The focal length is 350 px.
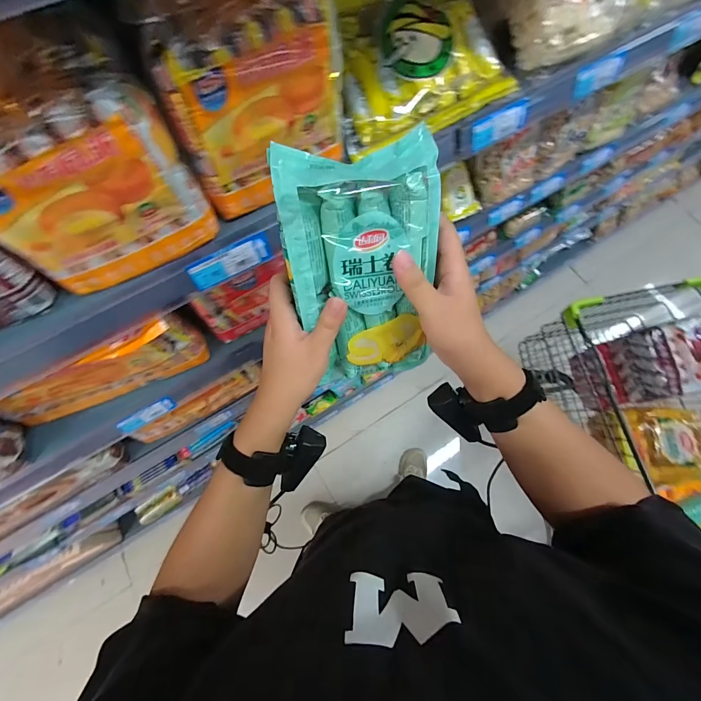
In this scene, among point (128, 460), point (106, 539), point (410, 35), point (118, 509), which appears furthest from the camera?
point (106, 539)

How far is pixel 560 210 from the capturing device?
1.067 meters

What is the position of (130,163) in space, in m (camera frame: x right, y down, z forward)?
(-0.182, -0.155, 0.285)

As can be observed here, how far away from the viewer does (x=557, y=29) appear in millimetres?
461

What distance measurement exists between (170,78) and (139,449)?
83.9 cm

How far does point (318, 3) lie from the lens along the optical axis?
286mm

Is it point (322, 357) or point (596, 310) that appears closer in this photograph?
point (322, 357)

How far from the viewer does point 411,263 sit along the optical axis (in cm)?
28.9

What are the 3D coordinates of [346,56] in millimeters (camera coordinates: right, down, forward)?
(-5, -366, 430)

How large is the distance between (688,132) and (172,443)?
200.4 cm

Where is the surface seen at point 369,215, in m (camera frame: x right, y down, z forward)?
(0.015, -0.109, 0.278)

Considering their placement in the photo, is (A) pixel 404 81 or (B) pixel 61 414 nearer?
(A) pixel 404 81

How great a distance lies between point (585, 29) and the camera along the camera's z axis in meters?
0.468

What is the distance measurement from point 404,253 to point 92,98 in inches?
9.82

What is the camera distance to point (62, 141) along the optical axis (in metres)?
0.253

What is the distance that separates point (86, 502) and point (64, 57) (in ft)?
3.215

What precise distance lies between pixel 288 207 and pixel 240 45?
0.480 ft

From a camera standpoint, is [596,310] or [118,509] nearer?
[596,310]

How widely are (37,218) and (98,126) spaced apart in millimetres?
96

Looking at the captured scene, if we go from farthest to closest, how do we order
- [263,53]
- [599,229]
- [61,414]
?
[599,229] > [61,414] > [263,53]

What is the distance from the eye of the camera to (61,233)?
0.304 meters

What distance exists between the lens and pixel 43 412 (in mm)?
588

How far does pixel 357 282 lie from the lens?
0.310 metres
